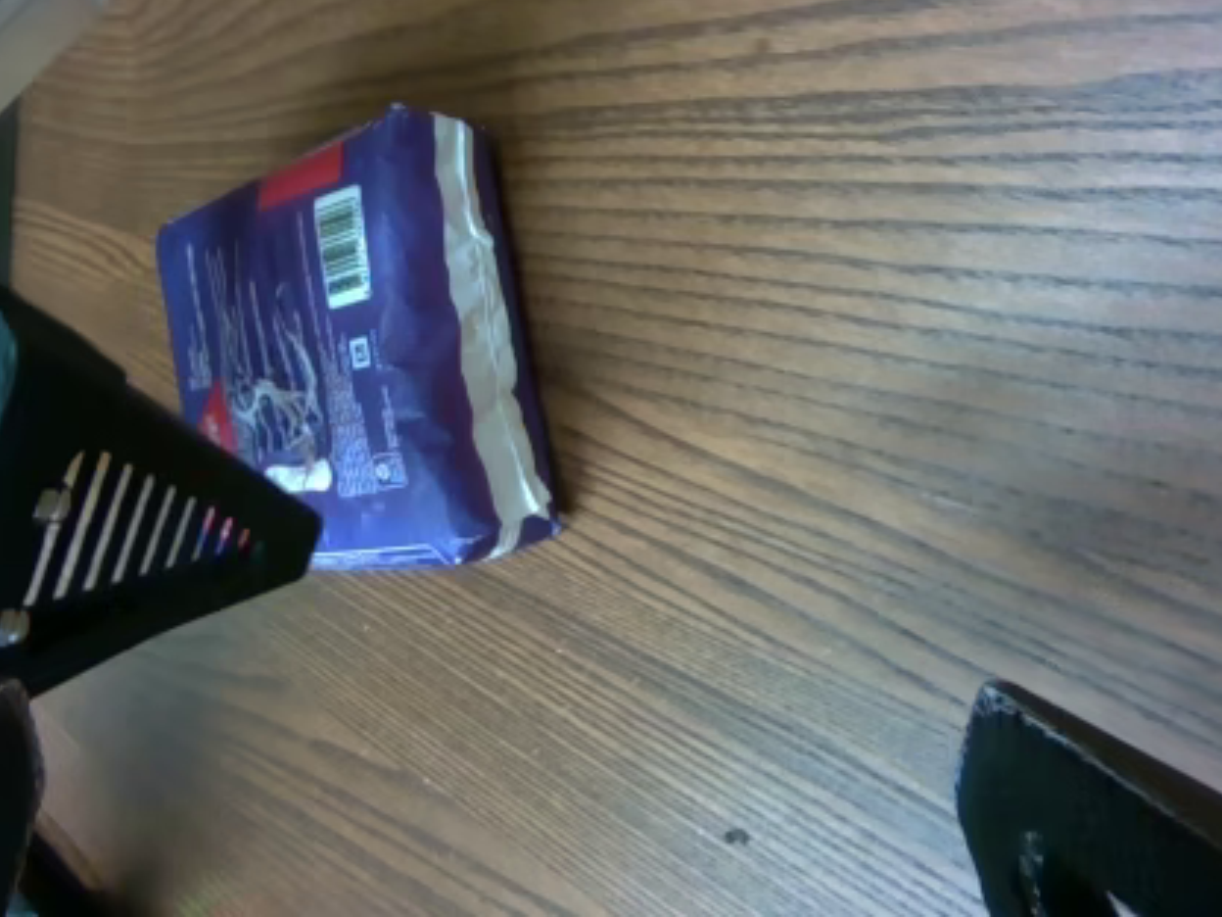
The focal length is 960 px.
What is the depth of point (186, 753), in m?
0.45
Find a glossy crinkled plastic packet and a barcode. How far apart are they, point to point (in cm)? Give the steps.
Glossy crinkled plastic packet: at (356, 377), depth ≈ 26.9 cm
Barcode: at (336, 210), depth ≈ 27.0 cm
Gap in the image plane ≈ 4.8 cm
Depth gap = 27.0 - 26.9 = 0.1 cm
Total distance = √(gap in the image plane² + depth gap²) = √(4.8² + 0.1²) = 4.8 cm
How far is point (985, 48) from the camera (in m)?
0.21
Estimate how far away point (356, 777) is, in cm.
37.2
